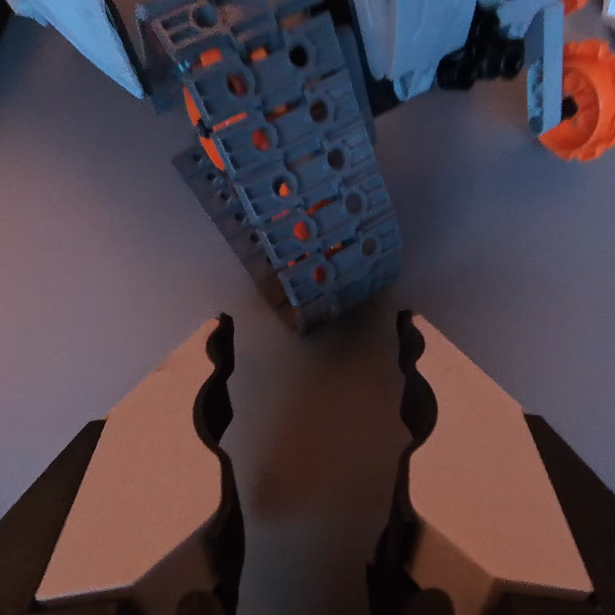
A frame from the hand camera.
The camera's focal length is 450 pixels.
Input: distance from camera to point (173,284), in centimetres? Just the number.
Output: 17.6
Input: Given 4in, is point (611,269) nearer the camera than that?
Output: no
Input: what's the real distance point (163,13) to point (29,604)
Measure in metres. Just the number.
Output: 0.116
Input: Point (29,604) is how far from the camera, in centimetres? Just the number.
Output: 5.8
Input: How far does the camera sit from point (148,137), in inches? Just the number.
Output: 8.3
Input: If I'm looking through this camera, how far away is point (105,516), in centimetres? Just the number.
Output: 7.0
